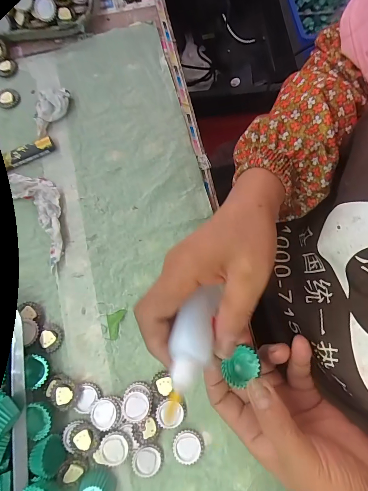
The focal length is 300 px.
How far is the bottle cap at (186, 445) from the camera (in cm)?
28.1
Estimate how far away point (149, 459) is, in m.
0.273
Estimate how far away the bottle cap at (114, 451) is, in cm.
27.7
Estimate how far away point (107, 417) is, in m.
0.282
